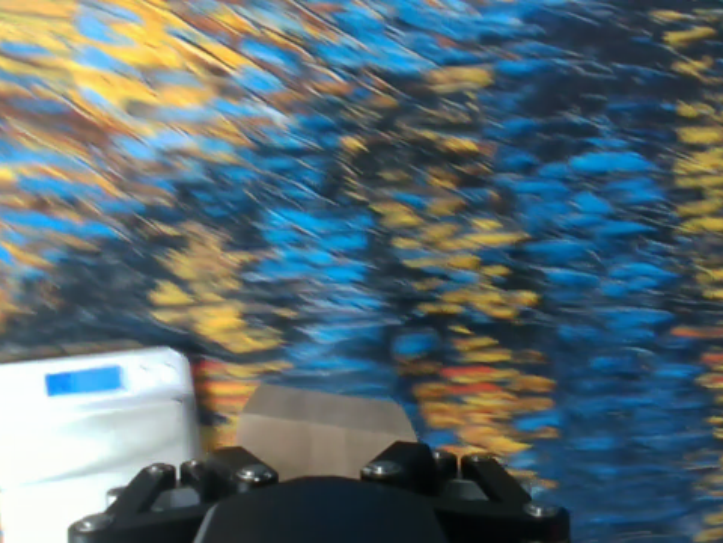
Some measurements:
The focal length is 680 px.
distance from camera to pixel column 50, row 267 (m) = 0.344
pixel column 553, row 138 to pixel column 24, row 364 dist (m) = 0.292
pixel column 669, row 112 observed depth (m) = 0.351
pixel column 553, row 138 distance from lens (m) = 0.350
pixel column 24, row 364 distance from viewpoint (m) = 0.341
